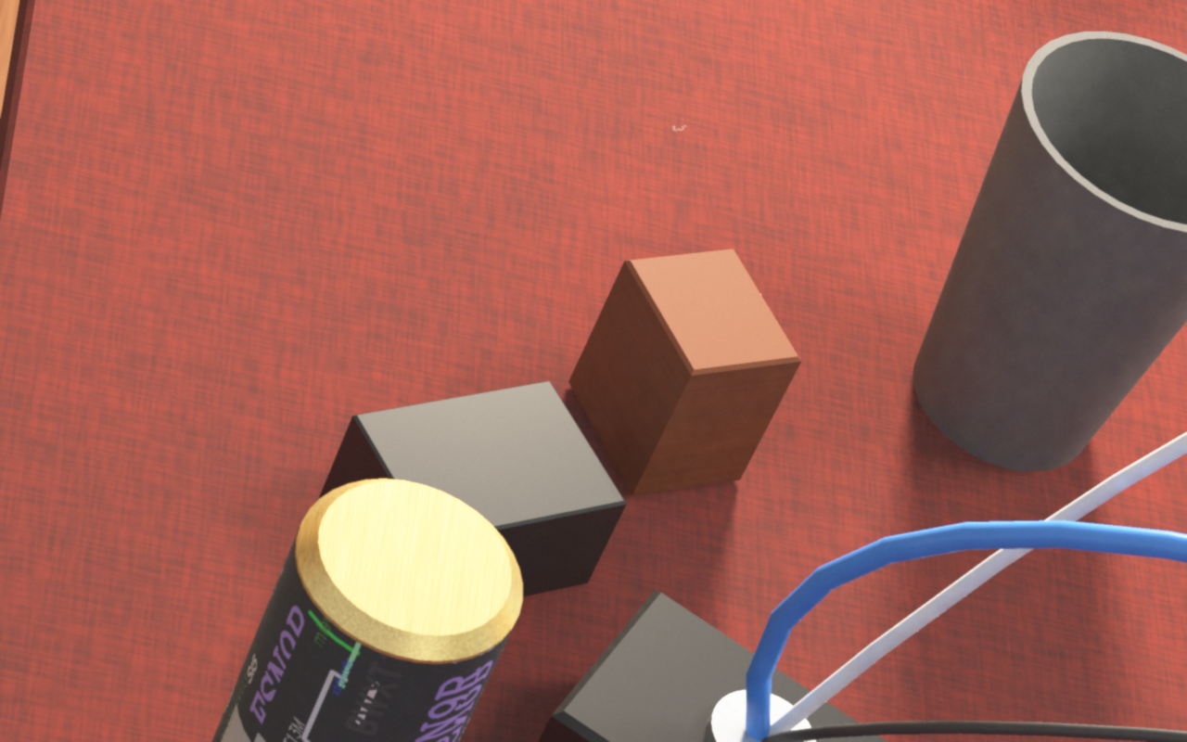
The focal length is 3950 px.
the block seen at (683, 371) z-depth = 1081 mm.
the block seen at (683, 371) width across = 63 mm.
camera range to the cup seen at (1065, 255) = 1105 mm.
